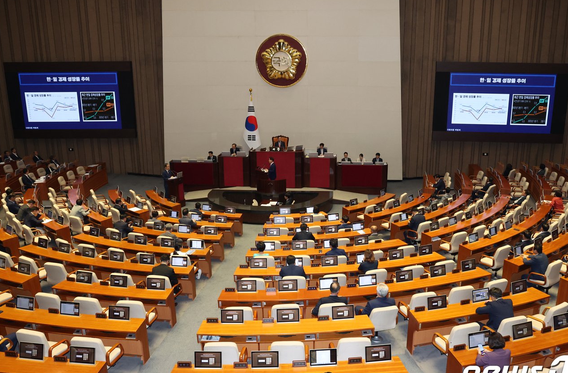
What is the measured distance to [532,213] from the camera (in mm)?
12545

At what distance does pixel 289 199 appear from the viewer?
52.2 ft

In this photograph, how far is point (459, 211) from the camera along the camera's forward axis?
12.7m

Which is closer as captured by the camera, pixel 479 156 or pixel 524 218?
pixel 524 218

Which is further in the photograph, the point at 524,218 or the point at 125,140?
the point at 125,140

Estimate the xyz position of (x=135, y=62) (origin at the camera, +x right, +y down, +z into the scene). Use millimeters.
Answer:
(-6374, -5333, 19996)

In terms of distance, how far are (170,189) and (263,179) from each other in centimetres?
323

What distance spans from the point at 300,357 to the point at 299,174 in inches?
475

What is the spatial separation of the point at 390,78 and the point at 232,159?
23.4 feet

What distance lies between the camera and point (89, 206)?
48.6ft

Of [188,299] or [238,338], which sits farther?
[188,299]

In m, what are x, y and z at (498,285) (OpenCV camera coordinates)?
(3.70, 1.71, 8.07)

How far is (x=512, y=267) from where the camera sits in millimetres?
9169

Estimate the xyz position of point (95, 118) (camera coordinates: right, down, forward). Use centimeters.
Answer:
(-821, -296, 2025)

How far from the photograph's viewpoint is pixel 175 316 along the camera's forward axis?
8.69 metres

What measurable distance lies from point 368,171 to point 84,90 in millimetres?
12545

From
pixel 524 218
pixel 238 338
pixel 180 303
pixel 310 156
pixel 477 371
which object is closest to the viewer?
pixel 477 371

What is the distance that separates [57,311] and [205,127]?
517 inches

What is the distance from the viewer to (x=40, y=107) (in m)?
20.4

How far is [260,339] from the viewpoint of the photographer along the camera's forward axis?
6868 mm

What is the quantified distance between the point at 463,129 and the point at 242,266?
13134mm

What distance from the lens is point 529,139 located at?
18.9 meters

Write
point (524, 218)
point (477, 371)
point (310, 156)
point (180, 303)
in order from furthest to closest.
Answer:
1. point (310, 156)
2. point (524, 218)
3. point (180, 303)
4. point (477, 371)
